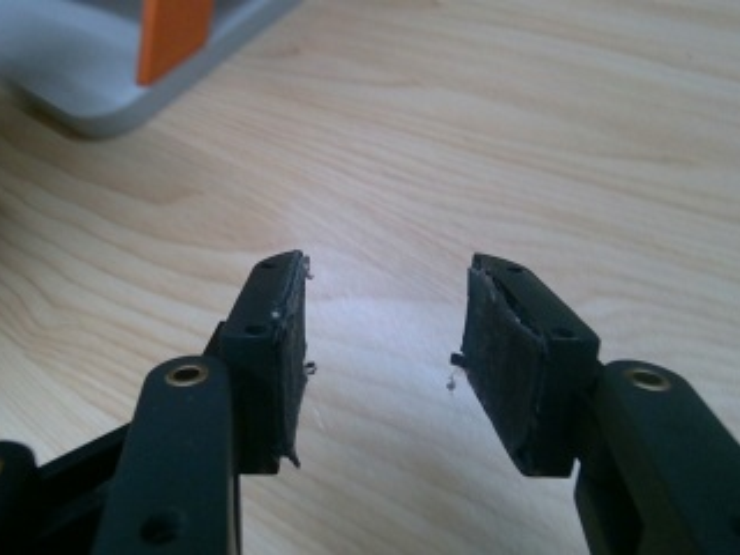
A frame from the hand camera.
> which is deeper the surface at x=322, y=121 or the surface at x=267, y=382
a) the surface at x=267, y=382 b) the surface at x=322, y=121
b)
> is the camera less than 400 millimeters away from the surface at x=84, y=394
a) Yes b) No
a)
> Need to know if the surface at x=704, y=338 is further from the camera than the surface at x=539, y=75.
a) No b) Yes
a)
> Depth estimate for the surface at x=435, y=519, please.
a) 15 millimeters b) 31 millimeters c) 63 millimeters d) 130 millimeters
d)
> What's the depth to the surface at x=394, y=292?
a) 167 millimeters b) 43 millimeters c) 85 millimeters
a)
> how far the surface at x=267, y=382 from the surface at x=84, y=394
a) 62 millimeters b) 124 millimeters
b)
